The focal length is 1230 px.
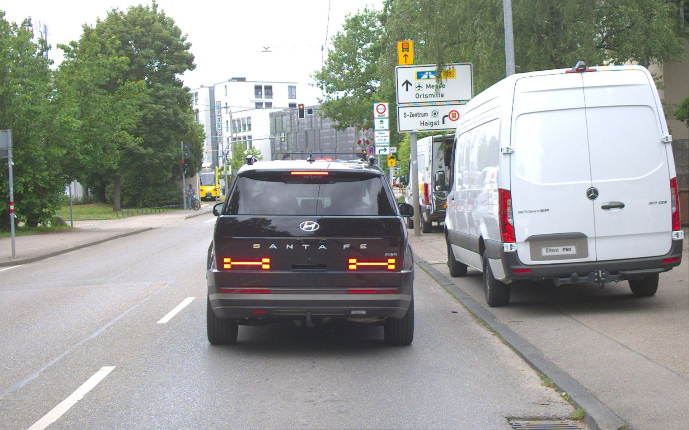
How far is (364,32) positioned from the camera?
7100 cm

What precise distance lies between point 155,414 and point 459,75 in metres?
24.4

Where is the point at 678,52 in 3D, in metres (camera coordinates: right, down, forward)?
(7.98, -3.74, 29.20)

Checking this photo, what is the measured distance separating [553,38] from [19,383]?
21319 mm

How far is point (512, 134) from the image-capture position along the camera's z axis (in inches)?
508

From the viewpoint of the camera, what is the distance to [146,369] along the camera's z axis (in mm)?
10060

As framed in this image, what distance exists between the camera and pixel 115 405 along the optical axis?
8.61 metres

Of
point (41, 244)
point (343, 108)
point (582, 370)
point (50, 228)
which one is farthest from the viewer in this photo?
point (343, 108)

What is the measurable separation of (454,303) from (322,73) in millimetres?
56690

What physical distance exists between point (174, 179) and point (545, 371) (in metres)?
61.8

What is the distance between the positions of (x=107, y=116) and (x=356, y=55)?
2964cm

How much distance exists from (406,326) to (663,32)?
2025 centimetres

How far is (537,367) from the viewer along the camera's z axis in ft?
33.5

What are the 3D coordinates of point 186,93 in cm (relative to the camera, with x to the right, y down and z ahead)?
(-856, -644, 6782)

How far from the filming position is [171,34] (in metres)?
68.0

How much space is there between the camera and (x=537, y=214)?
508 inches

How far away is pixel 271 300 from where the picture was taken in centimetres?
1027

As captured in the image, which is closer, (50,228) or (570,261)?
(570,261)

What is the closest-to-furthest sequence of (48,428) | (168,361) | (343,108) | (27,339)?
(48,428)
(168,361)
(27,339)
(343,108)

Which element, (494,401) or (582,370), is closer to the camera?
(494,401)

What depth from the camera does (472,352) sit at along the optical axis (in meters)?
11.3

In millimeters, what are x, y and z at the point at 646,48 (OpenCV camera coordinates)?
(6890, -3657, 27878)
